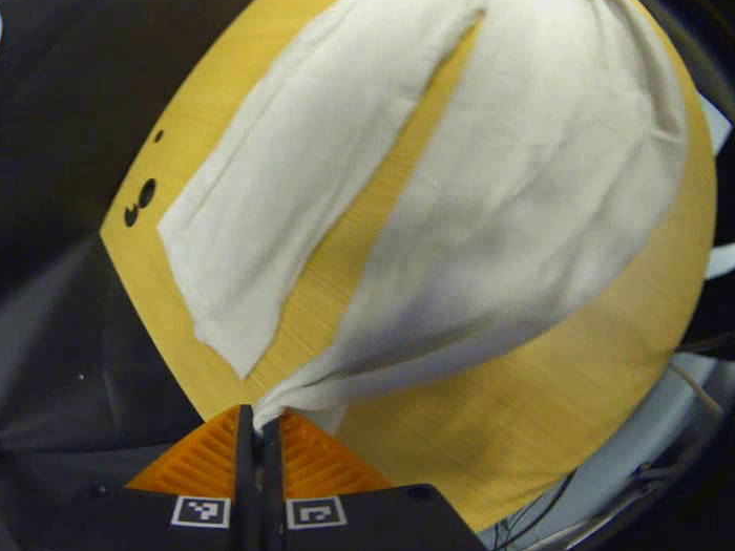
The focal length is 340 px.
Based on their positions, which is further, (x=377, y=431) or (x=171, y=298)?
(x=171, y=298)

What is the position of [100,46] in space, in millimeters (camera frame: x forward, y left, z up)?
(265, 359, 400)

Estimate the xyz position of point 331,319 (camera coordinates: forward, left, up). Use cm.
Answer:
(24.4, 2.6, -3.7)

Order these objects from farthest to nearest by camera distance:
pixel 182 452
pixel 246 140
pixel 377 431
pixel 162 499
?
pixel 246 140 → pixel 377 431 → pixel 182 452 → pixel 162 499

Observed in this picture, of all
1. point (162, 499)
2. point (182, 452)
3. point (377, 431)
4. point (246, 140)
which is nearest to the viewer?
point (162, 499)

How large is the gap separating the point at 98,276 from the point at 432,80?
25.93 inches

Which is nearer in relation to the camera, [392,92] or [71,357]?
[392,92]

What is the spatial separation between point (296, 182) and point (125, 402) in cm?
56.6

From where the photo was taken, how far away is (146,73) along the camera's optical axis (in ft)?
1.257

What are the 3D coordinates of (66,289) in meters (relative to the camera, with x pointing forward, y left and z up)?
(0.432, 0.540, -0.038)

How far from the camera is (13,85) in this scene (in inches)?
7.06

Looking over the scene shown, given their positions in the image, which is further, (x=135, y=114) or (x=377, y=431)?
(x=135, y=114)

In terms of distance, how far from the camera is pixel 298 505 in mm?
66

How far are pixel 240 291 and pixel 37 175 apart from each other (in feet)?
1.408

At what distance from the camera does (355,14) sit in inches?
10.97

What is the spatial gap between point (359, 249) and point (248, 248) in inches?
4.59

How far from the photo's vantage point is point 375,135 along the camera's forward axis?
259 mm

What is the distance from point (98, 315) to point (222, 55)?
619 millimetres

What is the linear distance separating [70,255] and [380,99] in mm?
617

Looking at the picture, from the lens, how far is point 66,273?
1.431ft

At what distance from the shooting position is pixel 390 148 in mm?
252

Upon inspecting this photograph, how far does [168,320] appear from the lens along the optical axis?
1.128 ft

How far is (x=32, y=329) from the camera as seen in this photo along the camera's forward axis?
35.7 cm
